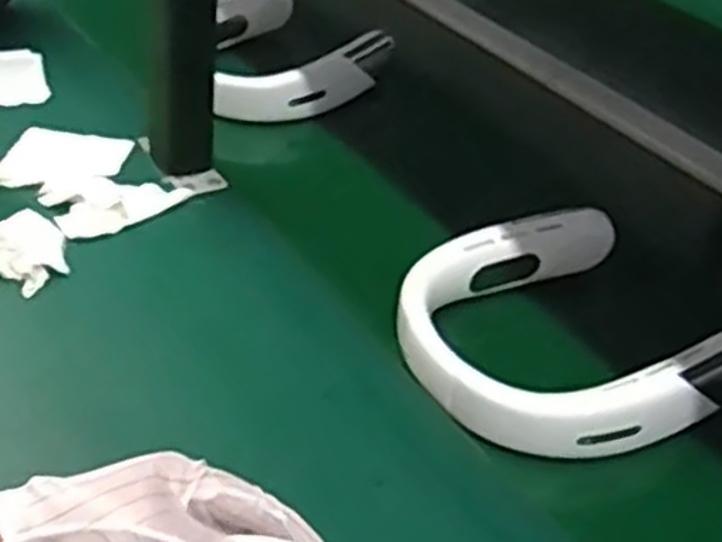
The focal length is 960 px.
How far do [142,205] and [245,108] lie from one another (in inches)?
6.73

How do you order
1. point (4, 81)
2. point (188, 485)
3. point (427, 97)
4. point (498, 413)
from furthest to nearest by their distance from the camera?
point (427, 97)
point (4, 81)
point (498, 413)
point (188, 485)

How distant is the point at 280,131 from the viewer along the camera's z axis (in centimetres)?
90.6

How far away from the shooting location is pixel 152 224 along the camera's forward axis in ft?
2.375

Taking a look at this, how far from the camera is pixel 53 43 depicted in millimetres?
996

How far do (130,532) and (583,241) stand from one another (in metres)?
0.432

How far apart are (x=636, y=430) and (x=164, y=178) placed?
0.408m

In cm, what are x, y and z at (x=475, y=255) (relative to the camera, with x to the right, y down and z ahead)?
(8.1, -1.1, 69.5)

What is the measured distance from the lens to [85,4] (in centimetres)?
150.0

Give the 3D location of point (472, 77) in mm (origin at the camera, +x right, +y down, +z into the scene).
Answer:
(143, -250, 1262)

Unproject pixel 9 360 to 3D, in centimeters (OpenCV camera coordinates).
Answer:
(-23.3, 5.9, 61.3)

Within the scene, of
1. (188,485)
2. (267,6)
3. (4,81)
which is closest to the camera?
(188,485)

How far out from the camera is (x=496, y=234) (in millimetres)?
704

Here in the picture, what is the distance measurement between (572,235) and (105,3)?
1054 millimetres

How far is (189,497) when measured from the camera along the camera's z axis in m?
0.446

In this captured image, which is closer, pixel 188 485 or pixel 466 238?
pixel 188 485

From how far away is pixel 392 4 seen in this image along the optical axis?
1249 mm

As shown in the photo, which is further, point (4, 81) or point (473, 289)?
point (4, 81)

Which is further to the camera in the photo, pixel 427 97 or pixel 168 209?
pixel 427 97

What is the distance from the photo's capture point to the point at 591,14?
7.299ft

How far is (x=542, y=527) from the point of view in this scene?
64.8 centimetres

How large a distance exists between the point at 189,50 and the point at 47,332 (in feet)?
0.860

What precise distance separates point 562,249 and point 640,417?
16.7cm
